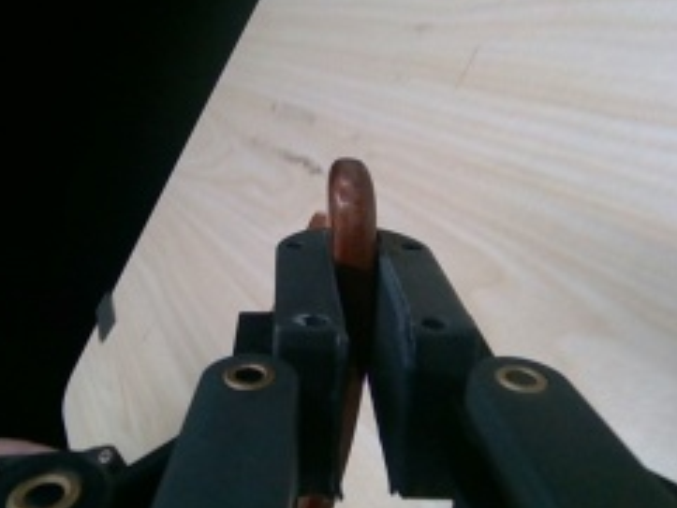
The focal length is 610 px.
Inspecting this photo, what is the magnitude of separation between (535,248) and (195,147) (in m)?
0.319

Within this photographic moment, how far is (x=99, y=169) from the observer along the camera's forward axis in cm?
100.0

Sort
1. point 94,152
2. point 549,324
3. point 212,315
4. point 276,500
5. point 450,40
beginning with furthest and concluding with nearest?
1. point 94,152
2. point 212,315
3. point 450,40
4. point 549,324
5. point 276,500

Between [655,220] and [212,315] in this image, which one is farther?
[212,315]

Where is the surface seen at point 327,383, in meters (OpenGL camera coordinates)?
(-0.002, -0.016, -0.075)

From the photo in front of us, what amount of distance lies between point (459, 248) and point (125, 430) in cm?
26.0

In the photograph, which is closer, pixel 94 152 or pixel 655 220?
pixel 655 220

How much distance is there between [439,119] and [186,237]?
21.7 centimetres

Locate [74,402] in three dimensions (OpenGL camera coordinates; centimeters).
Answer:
(-20.5, -11.5, -46.0)

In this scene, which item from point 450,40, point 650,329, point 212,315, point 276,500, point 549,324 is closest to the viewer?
point 276,500

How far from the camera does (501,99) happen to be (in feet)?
0.750

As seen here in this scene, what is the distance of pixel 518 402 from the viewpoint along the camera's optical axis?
0.065 m

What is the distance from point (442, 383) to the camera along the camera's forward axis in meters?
0.074

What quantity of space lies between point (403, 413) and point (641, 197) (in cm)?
13.0

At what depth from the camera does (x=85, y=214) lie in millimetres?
1009

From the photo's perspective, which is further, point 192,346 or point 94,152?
point 94,152

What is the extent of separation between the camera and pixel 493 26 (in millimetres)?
246

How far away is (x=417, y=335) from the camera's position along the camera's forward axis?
73 millimetres

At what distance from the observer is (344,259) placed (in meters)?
0.096

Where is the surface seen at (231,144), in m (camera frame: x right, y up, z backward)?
(-0.072, 0.074, -0.404)

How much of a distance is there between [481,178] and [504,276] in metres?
0.041

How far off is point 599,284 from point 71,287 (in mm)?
1011

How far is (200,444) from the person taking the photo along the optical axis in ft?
0.188
